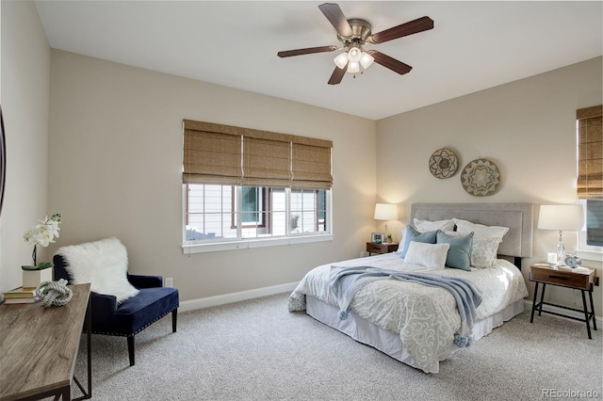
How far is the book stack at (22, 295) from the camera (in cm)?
166.3
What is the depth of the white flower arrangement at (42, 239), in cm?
186.8
